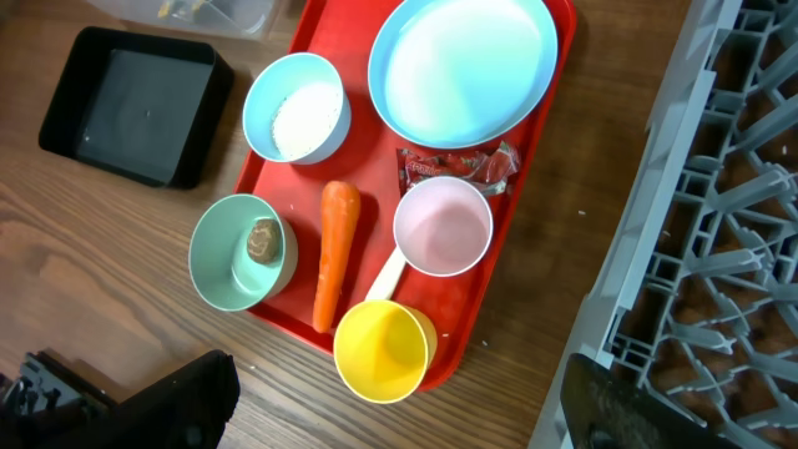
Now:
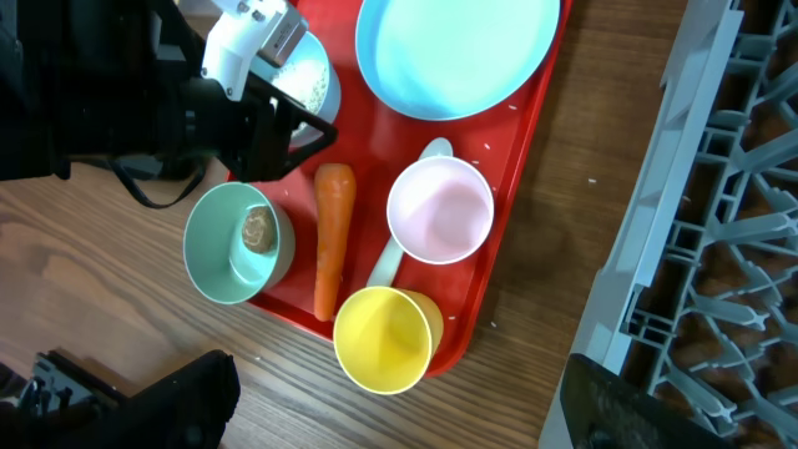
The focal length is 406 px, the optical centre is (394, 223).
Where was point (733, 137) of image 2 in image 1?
[708, 180]
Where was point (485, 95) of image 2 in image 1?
[486, 128]
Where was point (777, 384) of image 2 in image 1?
[745, 410]
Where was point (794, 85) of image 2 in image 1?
[762, 137]
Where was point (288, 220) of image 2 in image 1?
[293, 233]
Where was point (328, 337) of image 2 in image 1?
[325, 348]
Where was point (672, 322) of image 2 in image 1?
[651, 347]
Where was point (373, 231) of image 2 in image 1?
[374, 249]
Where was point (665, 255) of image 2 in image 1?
[645, 283]
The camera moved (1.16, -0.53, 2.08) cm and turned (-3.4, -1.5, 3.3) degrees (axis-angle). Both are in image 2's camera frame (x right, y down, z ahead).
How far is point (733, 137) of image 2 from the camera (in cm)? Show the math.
In image 1: (708, 180)
Lens distortion: small
With the camera's turn undone = (708, 180) rotated by (3.4, 1.5, -3.3) degrees = (725, 135)
Shift in x = 725 - 733 = -8 px, too small to triangulate
Depth ≈ 28.3 cm
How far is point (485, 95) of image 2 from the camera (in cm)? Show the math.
In image 1: (486, 128)
Lens distortion: small
With the camera's turn undone = (486, 128) rotated by (3.4, 1.5, -3.3) degrees = (492, 96)
Shift in x = 492 - 485 = 7 px, too small to triangulate
Depth ≈ 36.0 cm
